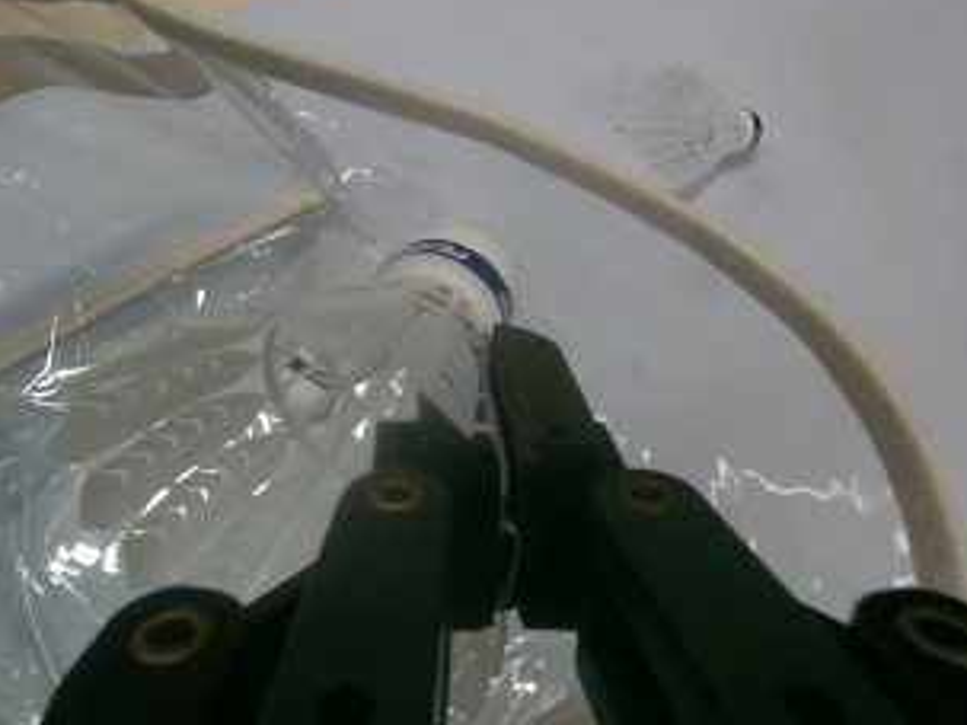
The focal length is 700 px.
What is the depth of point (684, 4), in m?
0.43
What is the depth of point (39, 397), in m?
0.30
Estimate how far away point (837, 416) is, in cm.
36.2
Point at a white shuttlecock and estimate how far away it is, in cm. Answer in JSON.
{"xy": [690, 129], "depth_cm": 39.9}
